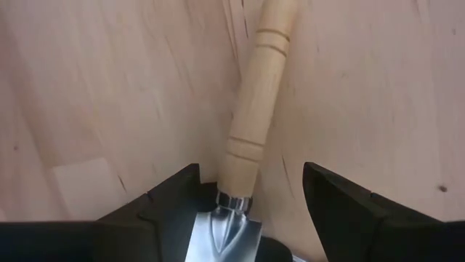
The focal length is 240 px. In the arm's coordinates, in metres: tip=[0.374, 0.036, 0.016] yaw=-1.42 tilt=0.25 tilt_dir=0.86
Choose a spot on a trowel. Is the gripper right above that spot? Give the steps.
Trowel: at (251, 131)
Where the gripper would land: (253, 171)
Error right in the image ≈ -0.001 m
Error up in the image ≈ 0.018 m
Image right, in the arm's axes = (cos(yaw), sin(yaw)) = (cos(-1.42), sin(-1.42)) = (0.150, -0.989)
Image up, in the arm's axes = (-sin(yaw), cos(yaw)) = (0.989, 0.150)
Move = error right × image right + error up × image up = -0.001 × (0.150, -0.989) + 0.018 × (0.989, 0.150) = (0.018, 0.004) m
Target = tip + move = (0.374, 0.036) + (0.018, 0.004) = (0.392, 0.040) m
Length of the move = √(0.018² + 0.004²) = 0.018 m
Lined up (within 0.02 m)? 0.018 < 0.02, so yes
